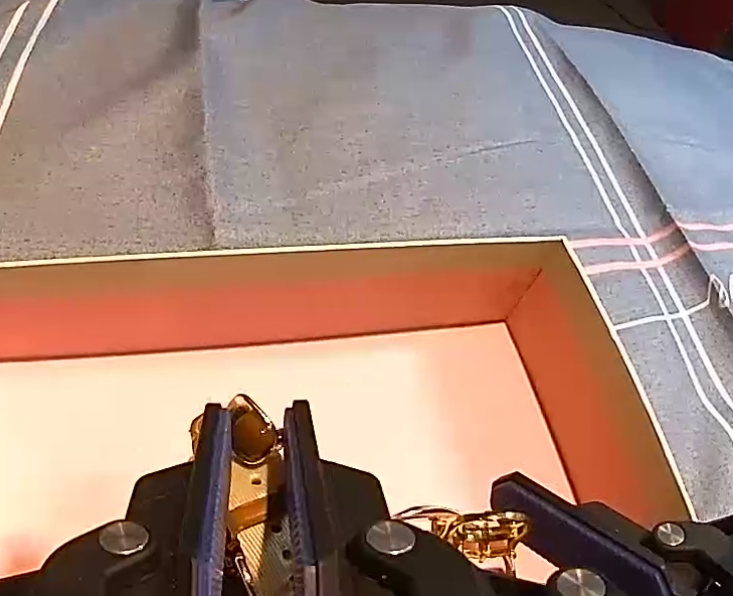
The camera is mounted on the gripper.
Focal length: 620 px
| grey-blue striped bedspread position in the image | (162, 128) |
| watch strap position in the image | (262, 551) |
